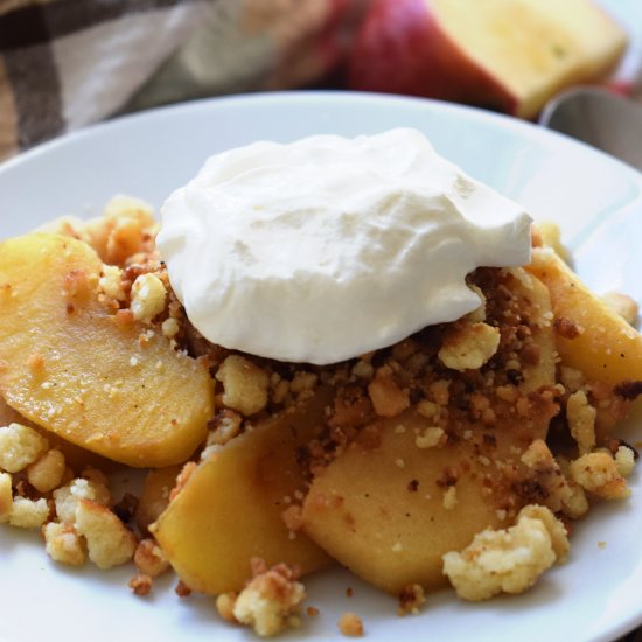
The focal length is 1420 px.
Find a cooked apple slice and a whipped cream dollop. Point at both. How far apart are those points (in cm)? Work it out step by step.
Cooked apple slice: at (434, 472), depth ≈ 24.6 cm
Whipped cream dollop: at (333, 244), depth ≈ 25.1 cm
Offset across the image ≈ 4.3 cm
Depth offset = 25.1 - 24.6 = 0.5 cm
Distance = sqrt(offset across the image^2 + depth offset^2) = sqrt(4.3^2 + 0.5^2) = 4.3 cm
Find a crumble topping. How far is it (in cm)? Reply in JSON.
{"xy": [508, 556], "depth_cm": 23.4}
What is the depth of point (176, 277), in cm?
26.1
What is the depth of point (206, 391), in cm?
25.6
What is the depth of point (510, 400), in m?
0.255
